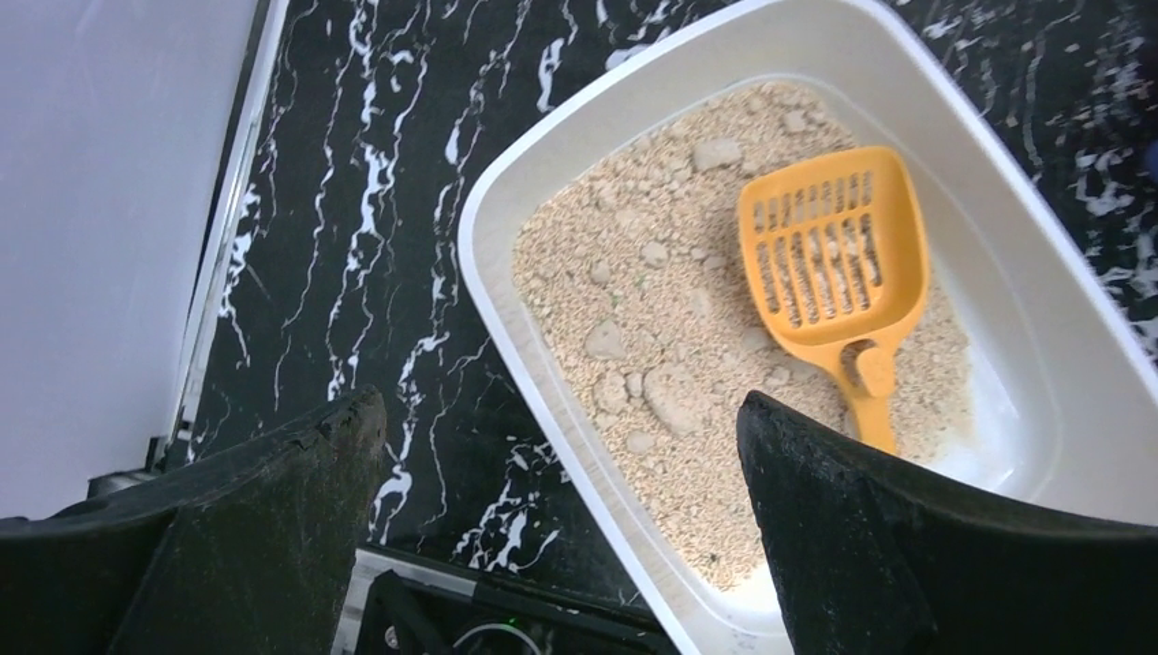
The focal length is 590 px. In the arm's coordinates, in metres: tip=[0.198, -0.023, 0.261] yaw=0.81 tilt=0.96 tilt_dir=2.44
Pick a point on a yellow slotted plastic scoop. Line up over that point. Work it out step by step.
Yellow slotted plastic scoop: pixel (833, 249)
Going straight down, the gripper lands at: (597, 389)
Gap right in the picture ≈ 0.147 m
Gap up in the picture ≈ 0.086 m
Picture right, in the arm's axes = (cos(yaw), sin(yaw)) = (cos(0.81), sin(0.81)) = (0.689, 0.724)
Picture up, in the arm's axes = (-sin(yaw), cos(yaw)) = (-0.724, 0.689)
Move = gap right · picture right + gap up · picture up = 0.147 · (0.689, 0.724) + 0.086 · (-0.724, 0.689) = (0.039, 0.166) m
New position = tip + move = (0.198, -0.023) + (0.039, 0.166) = (0.237, 0.143) m
Length of the move = √(0.039² + 0.166²) = 0.171 m
Lined up to begin with (within 0.02 m)? 0.171 ≥ 0.02, so no
